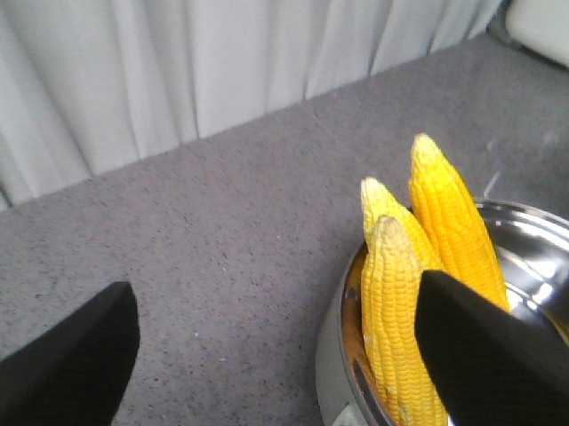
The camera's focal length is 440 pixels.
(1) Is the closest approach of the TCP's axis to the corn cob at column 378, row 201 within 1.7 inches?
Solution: no
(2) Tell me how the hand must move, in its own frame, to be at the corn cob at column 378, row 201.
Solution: right 3.0 inches; down 1.9 inches; forward 7.3 inches
